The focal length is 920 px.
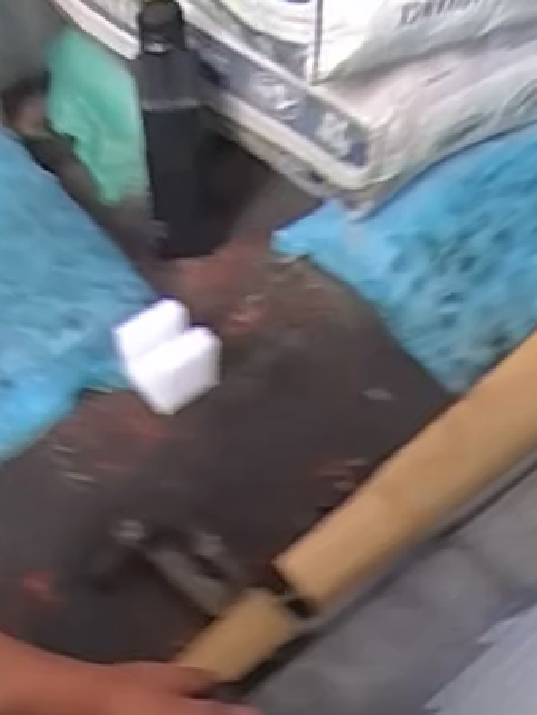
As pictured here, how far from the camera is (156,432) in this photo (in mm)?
825

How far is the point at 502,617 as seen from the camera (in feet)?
2.03

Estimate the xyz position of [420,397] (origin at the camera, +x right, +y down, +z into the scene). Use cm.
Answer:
(13.8, 3.7, 83.8)

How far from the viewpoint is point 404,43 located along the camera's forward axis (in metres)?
0.80

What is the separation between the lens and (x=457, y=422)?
2.535ft

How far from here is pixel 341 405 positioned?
0.85m

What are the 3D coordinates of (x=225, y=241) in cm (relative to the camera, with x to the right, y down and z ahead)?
(-4.5, -12.0, 98.7)

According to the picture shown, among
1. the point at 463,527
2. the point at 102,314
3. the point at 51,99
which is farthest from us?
the point at 51,99

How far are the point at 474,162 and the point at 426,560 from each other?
46.2 cm

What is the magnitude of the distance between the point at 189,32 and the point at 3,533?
0.51m

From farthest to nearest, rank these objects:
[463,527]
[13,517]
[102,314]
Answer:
[102,314] → [13,517] → [463,527]

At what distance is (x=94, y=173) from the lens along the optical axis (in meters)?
1.05

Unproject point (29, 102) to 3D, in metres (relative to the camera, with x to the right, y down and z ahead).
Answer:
(-0.285, -0.300, 1.124)

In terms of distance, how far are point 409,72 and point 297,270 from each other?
0.22 metres

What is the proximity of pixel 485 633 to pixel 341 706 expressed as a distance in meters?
0.12

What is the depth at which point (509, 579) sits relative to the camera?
633 millimetres

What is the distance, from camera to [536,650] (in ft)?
2.01

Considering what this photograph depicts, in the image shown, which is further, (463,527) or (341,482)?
(341,482)

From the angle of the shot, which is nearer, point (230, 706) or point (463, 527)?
point (230, 706)

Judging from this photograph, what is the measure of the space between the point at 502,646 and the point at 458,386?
295 millimetres

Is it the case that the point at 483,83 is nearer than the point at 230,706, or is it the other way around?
the point at 230,706

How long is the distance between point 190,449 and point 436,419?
0.22m

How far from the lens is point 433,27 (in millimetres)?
798
